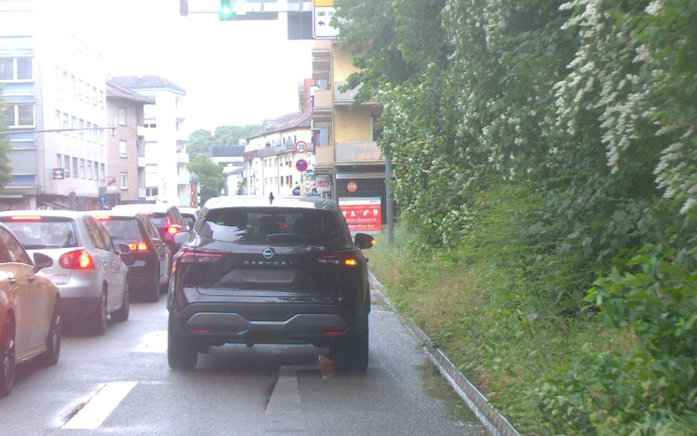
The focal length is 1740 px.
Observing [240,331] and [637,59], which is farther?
[240,331]

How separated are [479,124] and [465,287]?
18.7ft

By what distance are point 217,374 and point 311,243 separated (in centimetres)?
161

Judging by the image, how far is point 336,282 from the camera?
14843 mm

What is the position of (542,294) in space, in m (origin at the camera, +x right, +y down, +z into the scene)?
(1.41, 0.56, 12.73)

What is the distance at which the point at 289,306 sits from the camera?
582 inches

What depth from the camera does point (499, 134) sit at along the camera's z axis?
1363 cm

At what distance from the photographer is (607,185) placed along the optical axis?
11907 millimetres

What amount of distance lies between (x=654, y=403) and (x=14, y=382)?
5.77 meters

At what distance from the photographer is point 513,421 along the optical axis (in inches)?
449

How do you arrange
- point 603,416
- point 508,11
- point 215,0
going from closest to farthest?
point 603,416, point 508,11, point 215,0

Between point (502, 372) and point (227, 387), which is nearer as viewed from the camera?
point (502, 372)

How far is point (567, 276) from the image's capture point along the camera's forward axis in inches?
496

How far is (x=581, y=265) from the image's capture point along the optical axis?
495 inches

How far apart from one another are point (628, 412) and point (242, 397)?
236 inches

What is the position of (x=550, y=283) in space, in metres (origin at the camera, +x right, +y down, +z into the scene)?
(1.59, 0.52, 13.79)

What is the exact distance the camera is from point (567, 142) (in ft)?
39.0

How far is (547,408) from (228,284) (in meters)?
5.46

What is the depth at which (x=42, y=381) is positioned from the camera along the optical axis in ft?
48.7

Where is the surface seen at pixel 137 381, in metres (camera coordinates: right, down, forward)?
(-1.81, 1.39, 14.86)

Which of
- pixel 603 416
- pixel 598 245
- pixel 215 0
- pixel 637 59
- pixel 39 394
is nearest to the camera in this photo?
pixel 637 59

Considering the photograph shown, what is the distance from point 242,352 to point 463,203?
34.3ft

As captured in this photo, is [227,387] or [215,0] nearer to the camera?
[227,387]
